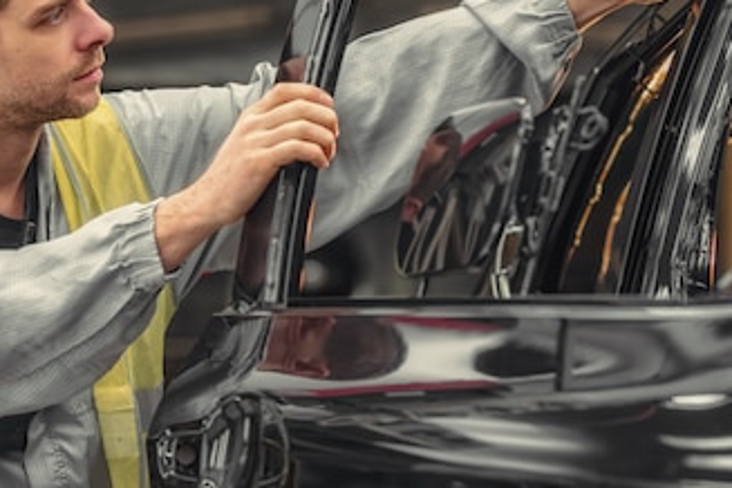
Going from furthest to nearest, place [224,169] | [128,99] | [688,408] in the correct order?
[128,99] → [224,169] → [688,408]

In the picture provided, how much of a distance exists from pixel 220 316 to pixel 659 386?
0.76 m

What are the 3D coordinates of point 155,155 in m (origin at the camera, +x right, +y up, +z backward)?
(-0.28, 0.12, -3.30)

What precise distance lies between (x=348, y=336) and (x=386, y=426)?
0.14m

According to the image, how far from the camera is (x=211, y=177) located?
2684 millimetres

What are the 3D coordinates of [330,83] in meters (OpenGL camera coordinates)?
(-0.04, 0.18, -2.76)

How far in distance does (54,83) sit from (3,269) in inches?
13.6

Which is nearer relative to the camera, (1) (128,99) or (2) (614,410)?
(2) (614,410)

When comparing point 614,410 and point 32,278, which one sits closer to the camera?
point 614,410

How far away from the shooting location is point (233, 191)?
2667 mm

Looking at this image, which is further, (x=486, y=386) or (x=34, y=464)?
(x=34, y=464)

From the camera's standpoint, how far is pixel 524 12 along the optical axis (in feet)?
10.0

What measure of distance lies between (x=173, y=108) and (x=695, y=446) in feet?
4.64

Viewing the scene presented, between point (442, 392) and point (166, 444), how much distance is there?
450 millimetres

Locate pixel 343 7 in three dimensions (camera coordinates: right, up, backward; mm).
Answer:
(-25, 266, -2789)

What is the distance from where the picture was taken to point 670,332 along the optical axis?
2121 mm

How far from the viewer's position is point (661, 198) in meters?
3.07

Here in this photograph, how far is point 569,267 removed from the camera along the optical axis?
327cm

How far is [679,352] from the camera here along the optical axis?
2104 millimetres

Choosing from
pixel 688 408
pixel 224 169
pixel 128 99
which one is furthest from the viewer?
pixel 128 99

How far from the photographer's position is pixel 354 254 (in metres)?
9.71

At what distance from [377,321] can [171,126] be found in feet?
3.00

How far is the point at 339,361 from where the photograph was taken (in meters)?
2.46
